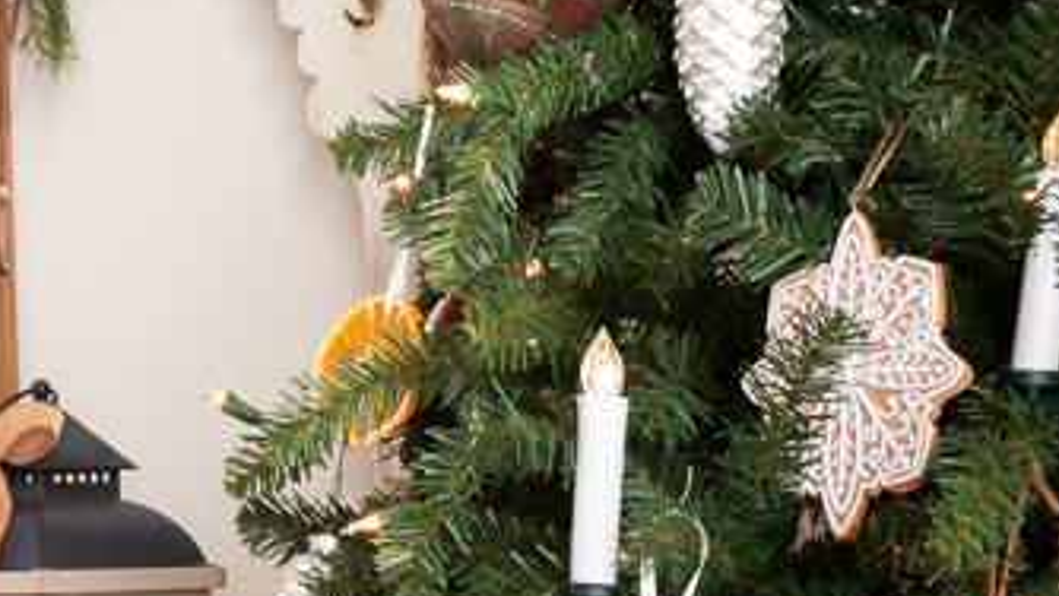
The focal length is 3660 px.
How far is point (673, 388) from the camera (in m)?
1.32
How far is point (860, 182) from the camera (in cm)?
128.1
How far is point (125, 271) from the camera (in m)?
2.12
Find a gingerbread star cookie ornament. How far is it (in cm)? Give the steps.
Position in the image: (870, 369)
Edges: (854, 537), (860, 207)
Size in pixels = √((860 - 854)² + (537 - 207)²) = 330 px
Actual size ≈ 11.3 cm
Distance from the camera = focal length · actual size / size in pixels = 3660 · 11.3 / 330 = 125.3 cm
